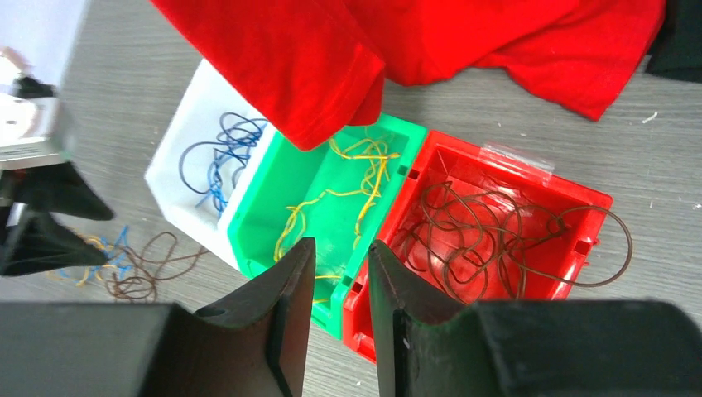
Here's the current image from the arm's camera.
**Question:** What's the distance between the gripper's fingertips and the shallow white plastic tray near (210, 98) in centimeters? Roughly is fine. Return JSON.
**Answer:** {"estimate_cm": 29}

